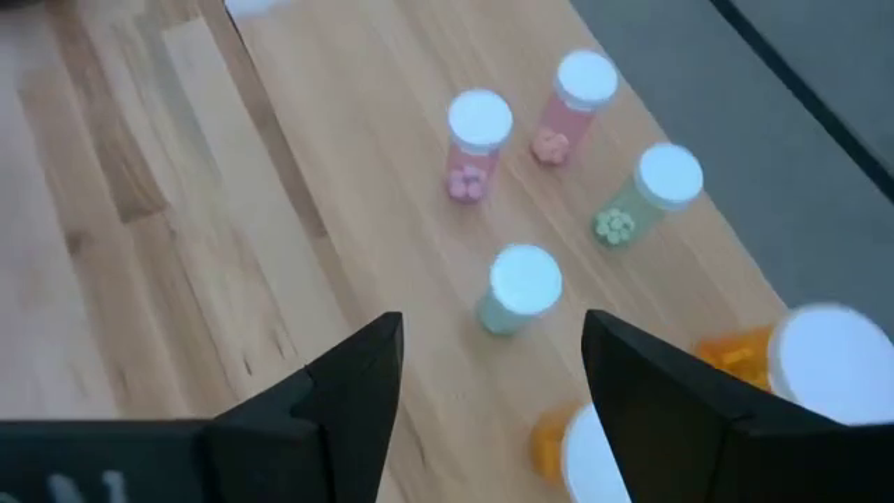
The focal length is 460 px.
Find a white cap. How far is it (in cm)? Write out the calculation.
Location: (668, 169)
Opposite edges: (645, 152), (692, 200)
Apparent span = sqrt((692 - 645)^2 + (200 - 152)^2) = 67 px
Actual span ≈ 2.7 cm
Depth = focal length * actual span / apparent span = 460 * 2.7 / 67 = 18.5 cm
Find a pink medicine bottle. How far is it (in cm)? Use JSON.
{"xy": [479, 113], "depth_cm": 18.5}
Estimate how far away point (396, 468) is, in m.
0.297
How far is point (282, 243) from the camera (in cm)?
37.8
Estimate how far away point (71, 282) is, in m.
0.356
